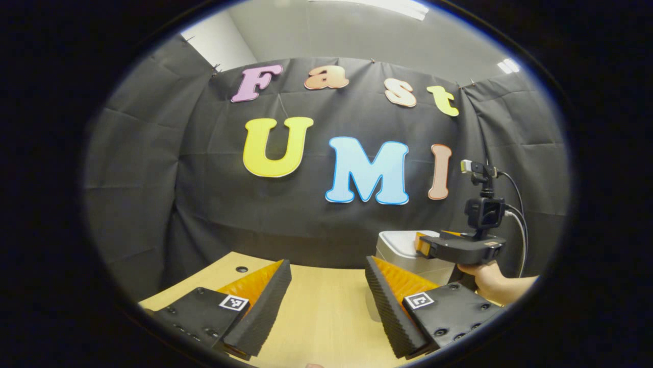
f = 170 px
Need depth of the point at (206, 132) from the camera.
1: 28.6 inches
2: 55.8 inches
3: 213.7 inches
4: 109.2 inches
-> 1
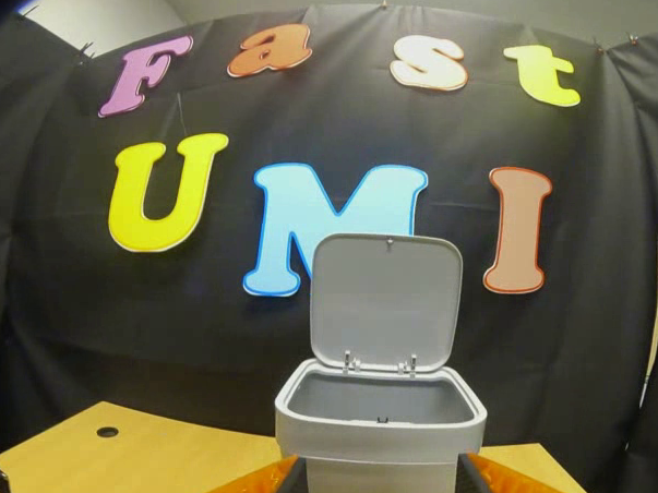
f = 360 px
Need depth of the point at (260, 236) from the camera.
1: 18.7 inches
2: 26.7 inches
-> 2
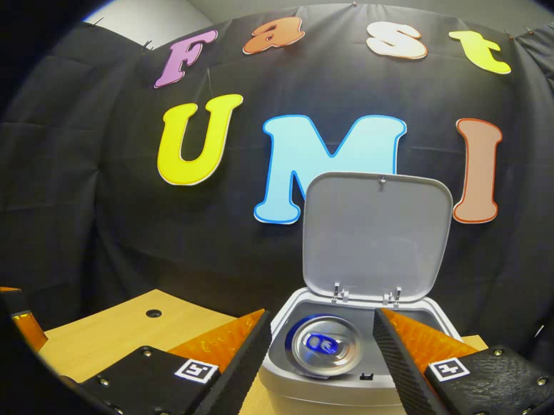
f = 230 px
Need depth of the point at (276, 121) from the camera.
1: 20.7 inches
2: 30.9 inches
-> 1
